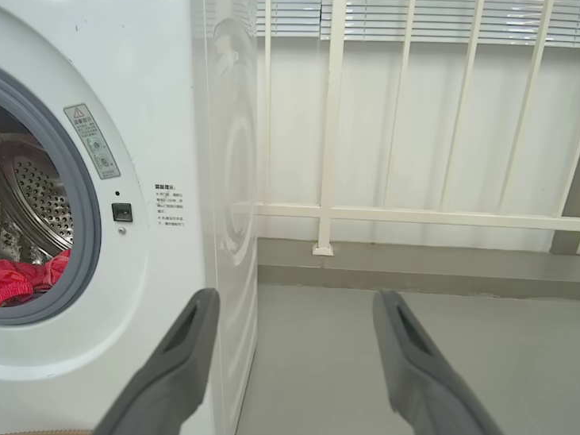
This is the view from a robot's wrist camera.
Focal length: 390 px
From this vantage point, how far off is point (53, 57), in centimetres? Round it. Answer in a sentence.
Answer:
Relative to the camera, point (53, 57) sits at a depth of 42 centimetres.
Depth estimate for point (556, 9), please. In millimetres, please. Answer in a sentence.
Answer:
Measured from the camera, point (556, 9) is 1246 millimetres away.
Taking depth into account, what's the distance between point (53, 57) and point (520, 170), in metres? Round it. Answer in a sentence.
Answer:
Point (53, 57) and point (520, 170) are 1.47 metres apart.
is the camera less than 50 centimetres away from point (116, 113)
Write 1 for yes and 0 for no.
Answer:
1
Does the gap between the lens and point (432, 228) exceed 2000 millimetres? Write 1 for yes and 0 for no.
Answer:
0
